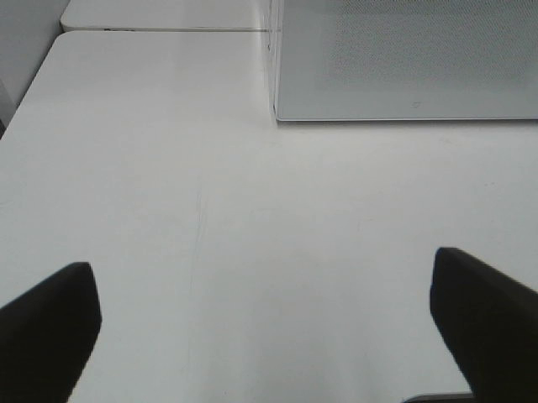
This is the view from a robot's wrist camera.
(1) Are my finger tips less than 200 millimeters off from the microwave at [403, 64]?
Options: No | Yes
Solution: No
